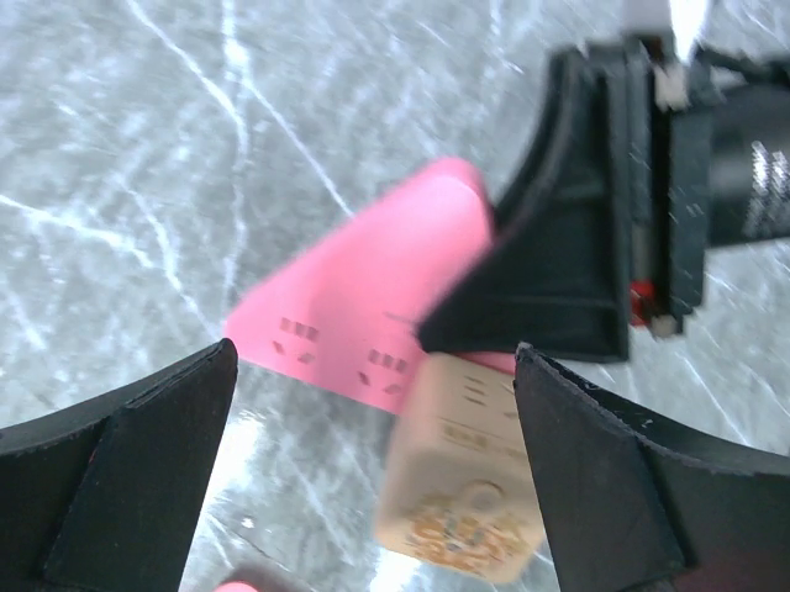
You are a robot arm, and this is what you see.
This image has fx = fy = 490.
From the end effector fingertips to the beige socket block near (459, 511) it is 2.4 inches.
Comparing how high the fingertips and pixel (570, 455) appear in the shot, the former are higher.
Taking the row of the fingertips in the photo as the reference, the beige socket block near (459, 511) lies below it.
